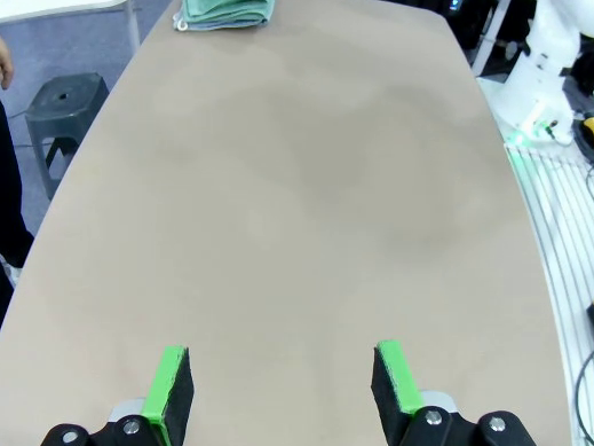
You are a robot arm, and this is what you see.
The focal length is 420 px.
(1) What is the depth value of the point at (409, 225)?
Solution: Approximately 46.5 centimeters
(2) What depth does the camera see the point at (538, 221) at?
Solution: Approximately 68.2 centimeters
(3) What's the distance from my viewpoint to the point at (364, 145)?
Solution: Approximately 53.7 centimeters
